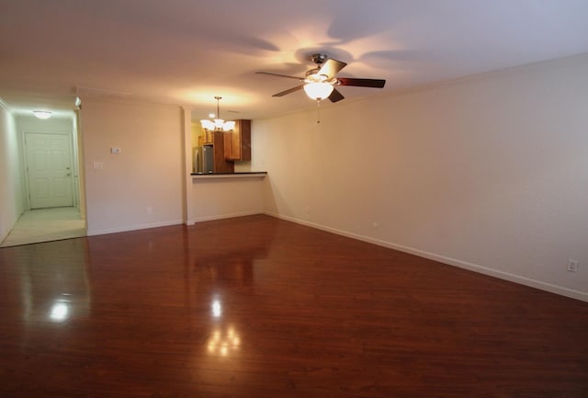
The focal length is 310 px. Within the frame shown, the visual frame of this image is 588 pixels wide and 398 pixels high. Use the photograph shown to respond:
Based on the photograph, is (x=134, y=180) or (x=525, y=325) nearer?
(x=525, y=325)

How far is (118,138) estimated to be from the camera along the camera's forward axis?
17.8ft

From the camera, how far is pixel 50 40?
2676 mm

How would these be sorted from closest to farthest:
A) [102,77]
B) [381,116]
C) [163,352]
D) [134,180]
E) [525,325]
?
[163,352], [525,325], [102,77], [381,116], [134,180]

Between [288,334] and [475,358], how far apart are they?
4.35 ft

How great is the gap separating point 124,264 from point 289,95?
3357mm

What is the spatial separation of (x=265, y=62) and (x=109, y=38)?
54.9 inches

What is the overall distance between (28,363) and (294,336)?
1.79m

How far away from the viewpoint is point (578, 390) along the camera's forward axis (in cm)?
186

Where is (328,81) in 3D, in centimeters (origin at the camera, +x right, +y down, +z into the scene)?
(33, -112, 294)

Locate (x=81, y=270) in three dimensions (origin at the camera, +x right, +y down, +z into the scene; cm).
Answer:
(-256, 86, 370)

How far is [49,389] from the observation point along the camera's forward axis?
180 cm

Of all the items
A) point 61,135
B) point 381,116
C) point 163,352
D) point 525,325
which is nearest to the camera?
point 163,352

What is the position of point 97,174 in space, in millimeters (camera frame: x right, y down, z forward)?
(-3382, -428, 5305)

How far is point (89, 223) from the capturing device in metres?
5.29

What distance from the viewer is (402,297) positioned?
306 cm

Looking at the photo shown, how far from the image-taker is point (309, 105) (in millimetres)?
5699

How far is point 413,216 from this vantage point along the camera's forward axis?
4414 mm

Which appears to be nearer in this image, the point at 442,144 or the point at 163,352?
the point at 163,352

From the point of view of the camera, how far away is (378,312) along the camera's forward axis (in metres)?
2.75

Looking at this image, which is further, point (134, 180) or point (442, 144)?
point (134, 180)

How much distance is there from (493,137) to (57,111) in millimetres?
8277

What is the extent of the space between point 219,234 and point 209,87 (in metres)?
2.49
